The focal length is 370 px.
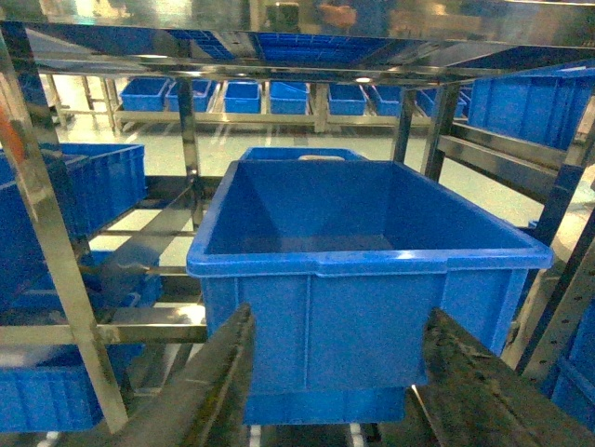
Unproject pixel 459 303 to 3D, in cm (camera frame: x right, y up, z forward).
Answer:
(15.7, -7.3, 37.3)

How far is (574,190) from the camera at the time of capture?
0.472 m

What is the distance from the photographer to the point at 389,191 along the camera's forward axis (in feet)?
2.623

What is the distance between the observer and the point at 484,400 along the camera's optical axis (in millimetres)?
70

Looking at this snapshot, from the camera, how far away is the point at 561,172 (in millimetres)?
491

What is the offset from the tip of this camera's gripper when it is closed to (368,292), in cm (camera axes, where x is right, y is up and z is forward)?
(5.2, -3.6, 24.9)

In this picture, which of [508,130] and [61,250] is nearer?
[61,250]

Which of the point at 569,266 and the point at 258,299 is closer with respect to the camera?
the point at 258,299

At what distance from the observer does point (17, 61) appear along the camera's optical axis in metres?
0.357

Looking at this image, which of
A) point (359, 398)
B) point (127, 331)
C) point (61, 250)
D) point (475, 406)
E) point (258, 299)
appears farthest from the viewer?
point (359, 398)

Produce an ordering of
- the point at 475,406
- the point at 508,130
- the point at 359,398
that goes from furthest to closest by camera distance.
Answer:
the point at 508,130 > the point at 359,398 > the point at 475,406

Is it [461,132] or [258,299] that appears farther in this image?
[461,132]

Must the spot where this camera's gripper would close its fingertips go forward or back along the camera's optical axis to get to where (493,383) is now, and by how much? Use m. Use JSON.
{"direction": "back", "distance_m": 0.031}

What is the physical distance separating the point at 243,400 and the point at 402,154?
1.164 metres

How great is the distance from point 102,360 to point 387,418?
623mm

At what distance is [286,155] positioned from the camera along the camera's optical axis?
1.182 meters

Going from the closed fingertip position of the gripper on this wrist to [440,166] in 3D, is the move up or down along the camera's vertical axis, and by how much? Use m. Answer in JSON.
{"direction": "up", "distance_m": 0.222}

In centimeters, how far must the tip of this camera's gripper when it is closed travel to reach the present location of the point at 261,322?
26.2

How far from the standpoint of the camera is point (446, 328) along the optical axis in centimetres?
8.6

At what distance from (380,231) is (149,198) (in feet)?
2.512

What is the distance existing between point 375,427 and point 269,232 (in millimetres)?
582

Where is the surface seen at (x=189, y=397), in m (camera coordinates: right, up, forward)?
(-0.020, -0.030, 0.066)

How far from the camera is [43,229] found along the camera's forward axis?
0.422 metres

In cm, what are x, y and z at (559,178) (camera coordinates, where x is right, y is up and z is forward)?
(34.3, 7.0, 49.6)

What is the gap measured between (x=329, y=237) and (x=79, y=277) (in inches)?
19.33

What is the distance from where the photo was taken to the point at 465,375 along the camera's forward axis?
7.7cm

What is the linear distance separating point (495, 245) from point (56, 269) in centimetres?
52.6
